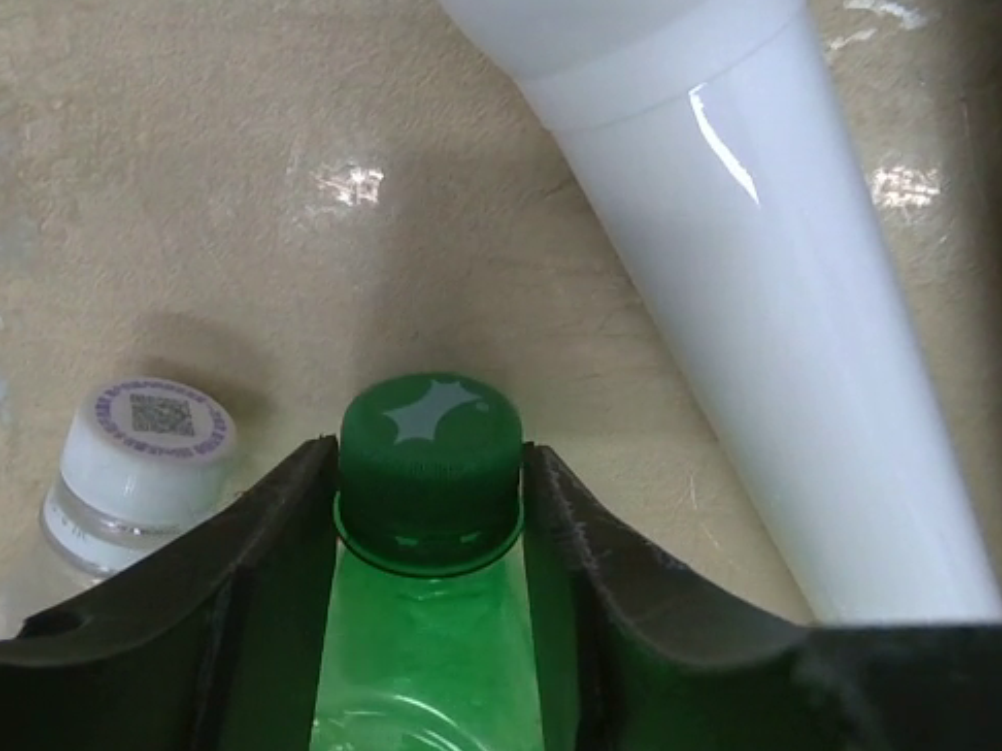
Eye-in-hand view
Before I do anything, I need to know how wide the white cap at pixel column 151, row 442 is.
=> ~1.1 inches
Estimate the distance that separates the white cap at pixel column 151, row 442 and the green bottle at pixel column 429, row 721.
=> ~2.8 inches
What's the depth of the white cap at pixel column 151, row 442 in this frame?
=> ~5.6 inches
What's the camera depth reading for the green bottle?
=> ~5.6 inches
